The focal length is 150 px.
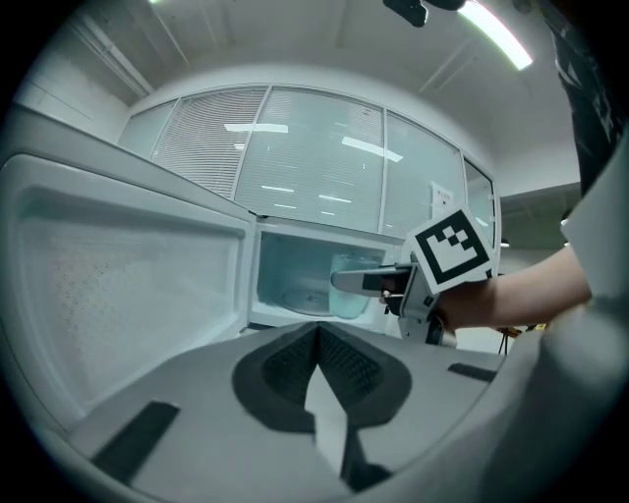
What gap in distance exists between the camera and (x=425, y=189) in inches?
43.18

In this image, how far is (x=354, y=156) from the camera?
1016 mm

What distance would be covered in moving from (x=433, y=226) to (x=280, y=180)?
3.406 ft

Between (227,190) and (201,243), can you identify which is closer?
(201,243)

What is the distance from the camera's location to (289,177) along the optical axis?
3.194 feet

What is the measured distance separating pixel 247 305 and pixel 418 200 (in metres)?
1.409

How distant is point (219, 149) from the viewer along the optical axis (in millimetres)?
913

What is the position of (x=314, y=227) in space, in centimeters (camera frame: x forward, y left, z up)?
(30.0, 0.1, 4.7)

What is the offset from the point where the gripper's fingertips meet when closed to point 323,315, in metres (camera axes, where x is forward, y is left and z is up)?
(0.224, -0.011, -0.101)

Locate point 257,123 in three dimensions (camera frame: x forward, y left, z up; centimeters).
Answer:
(93.4, 47.3, 103.1)

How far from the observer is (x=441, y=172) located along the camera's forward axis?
112.3 centimetres

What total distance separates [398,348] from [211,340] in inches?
9.27

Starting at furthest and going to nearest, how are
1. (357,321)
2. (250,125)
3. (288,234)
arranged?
(250,125)
(357,321)
(288,234)

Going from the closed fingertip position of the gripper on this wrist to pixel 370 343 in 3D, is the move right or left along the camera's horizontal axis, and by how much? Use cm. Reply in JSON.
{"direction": "right", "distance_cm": 2.3}

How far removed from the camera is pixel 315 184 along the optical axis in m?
0.993

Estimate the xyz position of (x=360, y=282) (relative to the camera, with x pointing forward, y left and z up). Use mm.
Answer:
(171, -53, -38)

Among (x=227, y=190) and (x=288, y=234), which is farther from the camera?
(x=227, y=190)

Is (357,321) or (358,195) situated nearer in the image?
(357,321)

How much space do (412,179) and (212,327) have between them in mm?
1524

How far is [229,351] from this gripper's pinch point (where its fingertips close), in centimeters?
7.2

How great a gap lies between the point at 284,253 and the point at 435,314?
476 millimetres

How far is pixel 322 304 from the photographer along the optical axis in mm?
401

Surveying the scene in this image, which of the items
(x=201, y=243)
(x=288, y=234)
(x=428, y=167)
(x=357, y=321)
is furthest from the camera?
(x=428, y=167)

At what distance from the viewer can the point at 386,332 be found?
12.14 inches

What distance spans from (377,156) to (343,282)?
49.64 inches

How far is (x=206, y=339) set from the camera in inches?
6.46

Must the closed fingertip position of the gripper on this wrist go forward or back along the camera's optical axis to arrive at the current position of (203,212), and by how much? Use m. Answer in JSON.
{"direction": "forward", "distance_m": 0.032}
